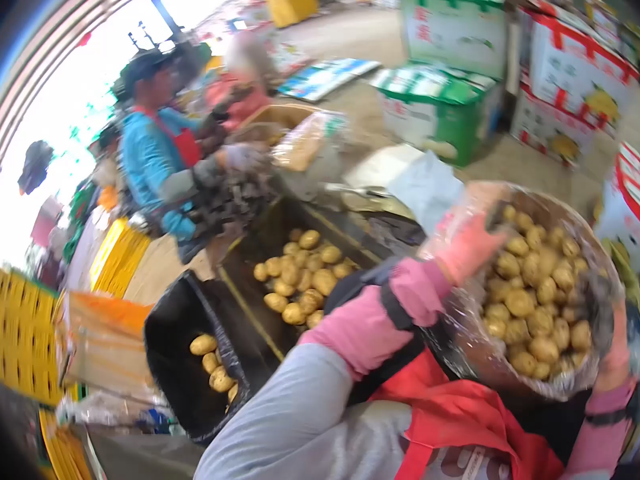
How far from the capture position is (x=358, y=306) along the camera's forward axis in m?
0.317

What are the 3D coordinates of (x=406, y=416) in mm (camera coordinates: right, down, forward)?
(103, 220, 233)

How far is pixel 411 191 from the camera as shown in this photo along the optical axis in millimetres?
781

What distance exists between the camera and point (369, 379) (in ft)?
1.238

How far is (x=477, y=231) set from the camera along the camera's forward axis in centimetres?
27.5

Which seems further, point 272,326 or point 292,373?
point 272,326

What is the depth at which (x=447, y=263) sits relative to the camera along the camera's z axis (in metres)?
0.279

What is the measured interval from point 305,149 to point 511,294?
0.723 m

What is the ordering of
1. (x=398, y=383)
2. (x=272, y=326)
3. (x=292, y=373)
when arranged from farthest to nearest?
(x=272, y=326), (x=398, y=383), (x=292, y=373)

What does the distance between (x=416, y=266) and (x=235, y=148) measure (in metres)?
0.575

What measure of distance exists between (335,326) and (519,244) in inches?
18.43

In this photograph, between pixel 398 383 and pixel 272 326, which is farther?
pixel 272 326

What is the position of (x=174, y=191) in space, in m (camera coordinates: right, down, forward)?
(-0.440, -0.148, 0.636)

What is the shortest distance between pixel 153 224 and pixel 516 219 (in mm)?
1262

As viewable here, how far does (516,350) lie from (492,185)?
40.1cm

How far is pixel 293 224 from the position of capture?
0.984 meters

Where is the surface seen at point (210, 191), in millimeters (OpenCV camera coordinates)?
(-407, -179, 839)

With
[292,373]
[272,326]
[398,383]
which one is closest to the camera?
[292,373]

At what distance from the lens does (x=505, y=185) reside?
462 mm

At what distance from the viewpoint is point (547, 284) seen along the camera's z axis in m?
0.380

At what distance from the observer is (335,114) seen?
880 millimetres

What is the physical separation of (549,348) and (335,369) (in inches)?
18.79
